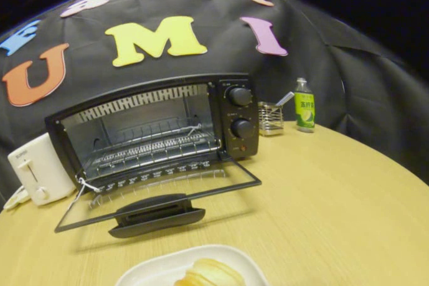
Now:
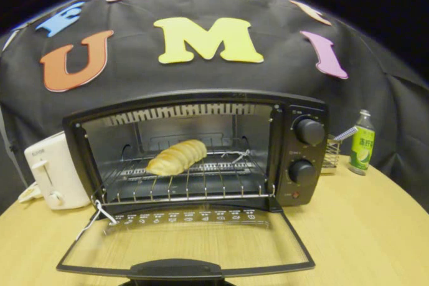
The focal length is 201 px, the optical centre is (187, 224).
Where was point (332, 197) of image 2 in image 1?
[284, 152]
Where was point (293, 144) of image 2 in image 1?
[229, 108]
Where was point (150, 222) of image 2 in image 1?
[127, 191]
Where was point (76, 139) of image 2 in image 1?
[57, 133]
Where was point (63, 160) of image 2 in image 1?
[47, 155]
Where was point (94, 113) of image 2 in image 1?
[66, 112]
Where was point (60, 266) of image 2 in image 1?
[57, 228]
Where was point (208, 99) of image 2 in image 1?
[157, 86]
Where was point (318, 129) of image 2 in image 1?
[245, 93]
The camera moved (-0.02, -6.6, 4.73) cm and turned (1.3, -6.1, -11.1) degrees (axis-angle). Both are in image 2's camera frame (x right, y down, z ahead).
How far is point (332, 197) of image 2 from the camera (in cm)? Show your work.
In image 1: (284, 152)
Lens distortion: too large to triangulate
Depth by eye ~ 28.5 cm
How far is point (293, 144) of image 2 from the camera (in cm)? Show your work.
In image 1: (229, 108)
Lens distortion: too large to triangulate
Depth by eye ~ 19.1 cm
